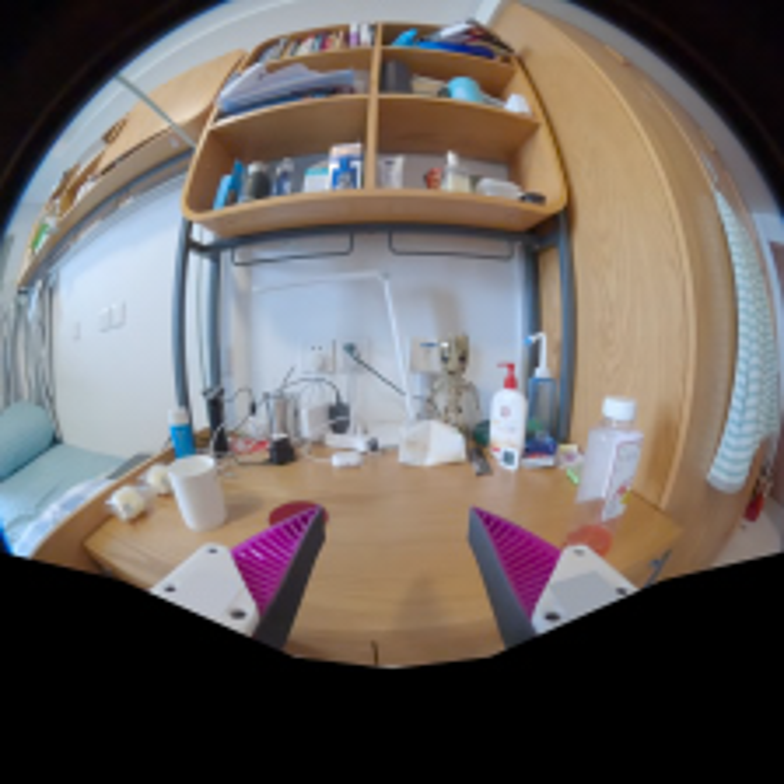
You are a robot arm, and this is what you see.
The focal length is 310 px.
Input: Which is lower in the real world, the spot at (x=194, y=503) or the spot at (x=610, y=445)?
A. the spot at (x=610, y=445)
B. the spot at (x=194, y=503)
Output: B
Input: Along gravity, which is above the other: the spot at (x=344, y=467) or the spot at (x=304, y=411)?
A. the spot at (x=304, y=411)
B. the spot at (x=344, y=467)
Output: A
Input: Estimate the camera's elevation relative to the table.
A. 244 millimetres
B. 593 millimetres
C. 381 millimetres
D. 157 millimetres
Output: A
